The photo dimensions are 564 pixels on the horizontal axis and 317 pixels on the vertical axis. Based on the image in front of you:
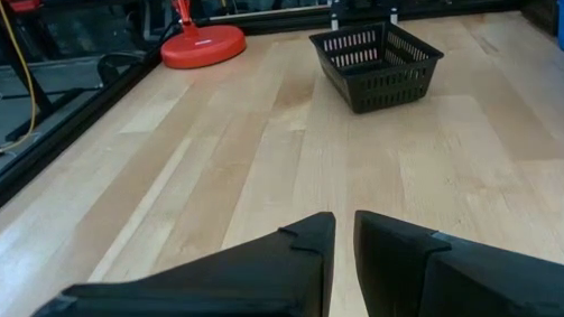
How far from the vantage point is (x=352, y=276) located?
0.241 m

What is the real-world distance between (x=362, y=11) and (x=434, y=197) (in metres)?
0.462

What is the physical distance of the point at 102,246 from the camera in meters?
0.305

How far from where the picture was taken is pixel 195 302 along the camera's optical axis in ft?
0.117

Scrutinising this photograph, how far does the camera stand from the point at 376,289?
0.080 metres

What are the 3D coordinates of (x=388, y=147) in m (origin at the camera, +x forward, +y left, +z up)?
(0.351, -0.105, 0.011)

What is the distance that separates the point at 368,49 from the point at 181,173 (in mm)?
304

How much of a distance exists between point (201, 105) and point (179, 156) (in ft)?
0.377

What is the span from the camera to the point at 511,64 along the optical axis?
17.67 inches

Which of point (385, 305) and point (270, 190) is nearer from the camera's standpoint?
point (385, 305)

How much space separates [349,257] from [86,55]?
3.589 m

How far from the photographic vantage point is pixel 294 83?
19.87 inches

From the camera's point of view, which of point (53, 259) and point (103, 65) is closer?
point (53, 259)

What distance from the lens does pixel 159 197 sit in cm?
34.6

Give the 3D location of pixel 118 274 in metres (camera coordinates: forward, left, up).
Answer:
(0.279, 0.122, -0.088)

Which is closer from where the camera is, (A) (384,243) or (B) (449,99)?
(A) (384,243)

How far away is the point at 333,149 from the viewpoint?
0.363 meters
